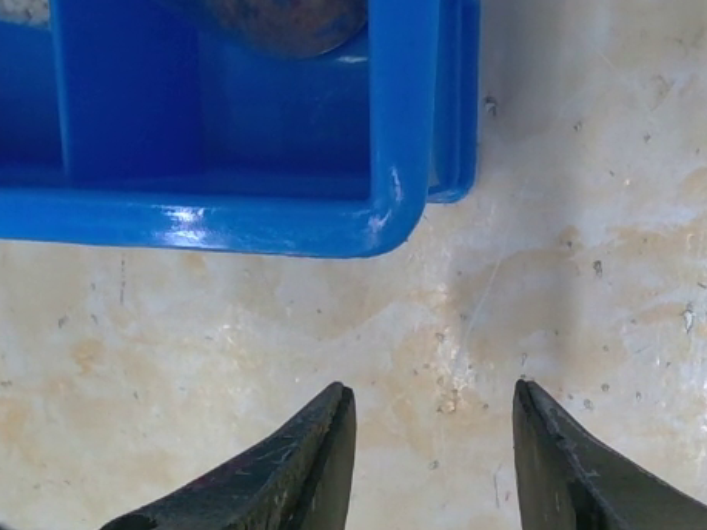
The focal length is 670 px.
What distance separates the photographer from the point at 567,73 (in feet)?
0.600

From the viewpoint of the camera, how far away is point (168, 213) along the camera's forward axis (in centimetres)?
13.2

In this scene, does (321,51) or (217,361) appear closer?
(321,51)

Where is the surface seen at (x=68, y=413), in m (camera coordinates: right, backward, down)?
(-0.105, -0.264, 0.056)

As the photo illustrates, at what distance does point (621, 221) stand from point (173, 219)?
0.122 metres

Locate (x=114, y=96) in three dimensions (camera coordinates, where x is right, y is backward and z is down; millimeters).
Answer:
(-58, -178, -42)

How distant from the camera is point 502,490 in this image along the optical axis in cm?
21.0

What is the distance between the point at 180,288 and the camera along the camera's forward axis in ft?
0.779

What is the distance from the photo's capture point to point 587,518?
0.072 meters

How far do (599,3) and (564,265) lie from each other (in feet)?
0.240

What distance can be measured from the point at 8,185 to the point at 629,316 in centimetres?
15.9

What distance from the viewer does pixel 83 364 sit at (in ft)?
0.843

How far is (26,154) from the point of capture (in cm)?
24.4

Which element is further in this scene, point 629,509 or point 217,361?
point 217,361

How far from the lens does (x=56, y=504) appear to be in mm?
274

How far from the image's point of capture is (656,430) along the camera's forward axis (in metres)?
0.190

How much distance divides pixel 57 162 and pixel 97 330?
0.059 metres

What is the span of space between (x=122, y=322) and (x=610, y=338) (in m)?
0.168

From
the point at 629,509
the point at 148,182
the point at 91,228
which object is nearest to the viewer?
the point at 629,509

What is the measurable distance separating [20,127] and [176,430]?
116 mm

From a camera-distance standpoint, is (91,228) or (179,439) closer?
(91,228)

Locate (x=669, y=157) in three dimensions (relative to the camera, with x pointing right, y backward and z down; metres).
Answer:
(0.088, -0.177, -0.030)

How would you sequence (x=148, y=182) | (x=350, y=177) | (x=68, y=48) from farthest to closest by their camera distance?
1. (x=350, y=177)
2. (x=148, y=182)
3. (x=68, y=48)
